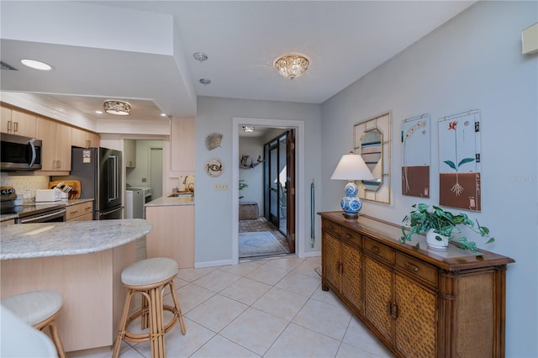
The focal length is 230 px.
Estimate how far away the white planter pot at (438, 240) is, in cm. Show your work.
Opposite edges: (426, 239), (448, 239)
Physical span ~ 14.4 cm
Span in the image = 448 - 426 = 22 px
Distance = focal length * physical span / span in the image = 230 * 14.4 / 22 = 150.5 cm
